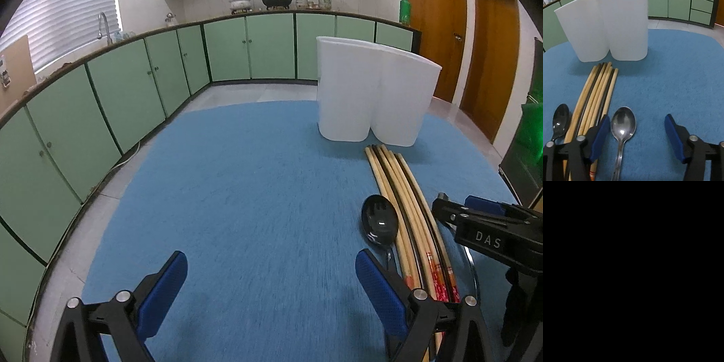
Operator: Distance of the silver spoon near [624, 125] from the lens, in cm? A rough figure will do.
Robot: 11
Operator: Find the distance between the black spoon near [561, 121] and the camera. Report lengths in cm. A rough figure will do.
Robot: 12
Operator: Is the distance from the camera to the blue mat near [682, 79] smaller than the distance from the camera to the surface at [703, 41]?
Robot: yes
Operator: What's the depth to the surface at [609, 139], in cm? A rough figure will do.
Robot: 12
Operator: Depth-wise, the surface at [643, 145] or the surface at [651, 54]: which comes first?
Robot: surface at [643, 145]
